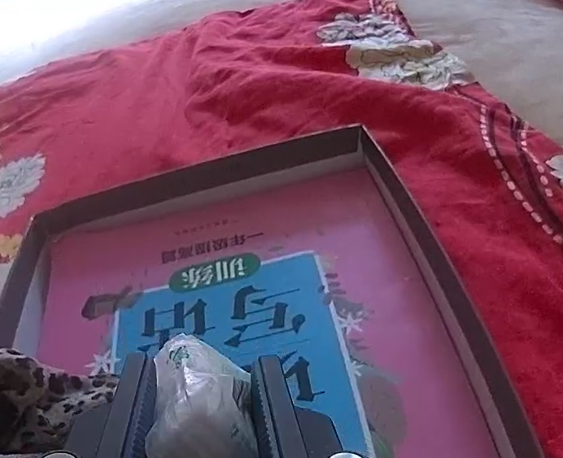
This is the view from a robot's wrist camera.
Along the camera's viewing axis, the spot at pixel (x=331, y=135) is 12.1 inches out.
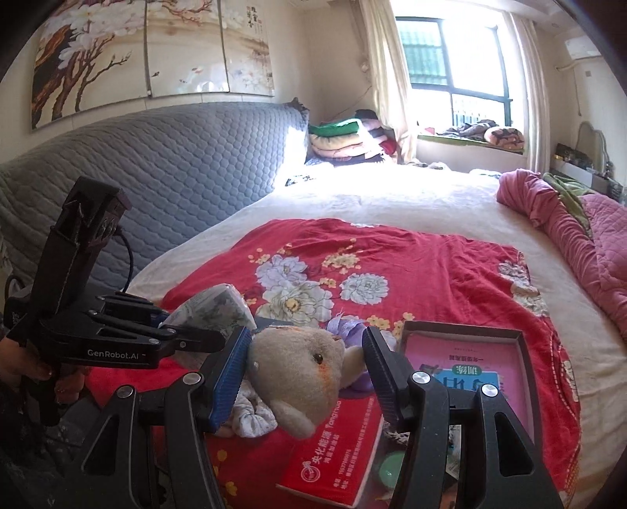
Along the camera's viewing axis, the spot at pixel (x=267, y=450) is 9.4 inches out.
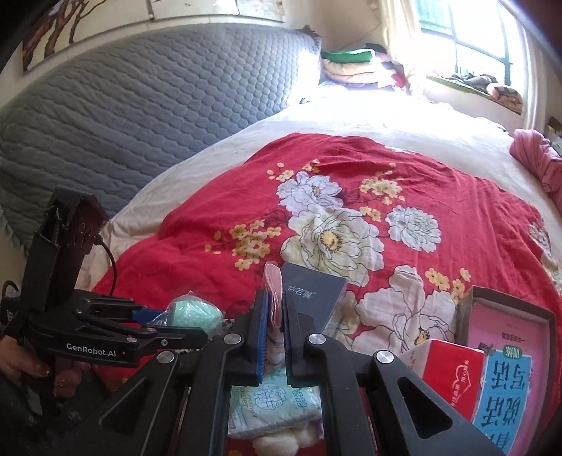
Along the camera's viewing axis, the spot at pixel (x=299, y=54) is 40.8 inches out.
